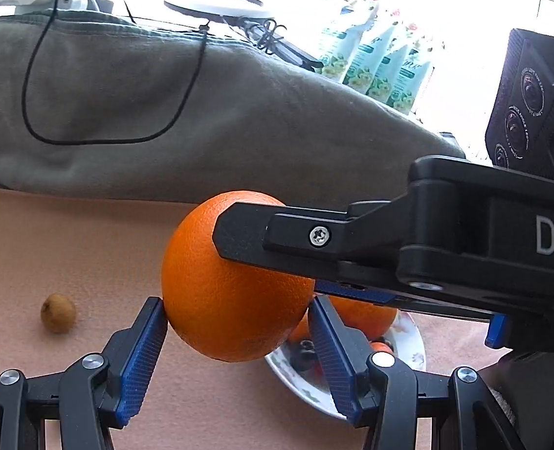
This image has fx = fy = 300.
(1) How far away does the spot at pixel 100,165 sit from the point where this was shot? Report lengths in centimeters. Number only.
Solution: 25.2
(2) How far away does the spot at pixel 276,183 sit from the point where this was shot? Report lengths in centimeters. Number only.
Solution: 34.9
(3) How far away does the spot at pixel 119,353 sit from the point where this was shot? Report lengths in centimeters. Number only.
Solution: 7.4
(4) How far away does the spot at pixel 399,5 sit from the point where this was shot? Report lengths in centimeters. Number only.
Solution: 43.3
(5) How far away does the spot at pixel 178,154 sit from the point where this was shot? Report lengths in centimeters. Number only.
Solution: 27.3
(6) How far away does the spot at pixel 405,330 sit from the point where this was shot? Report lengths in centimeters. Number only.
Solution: 27.5
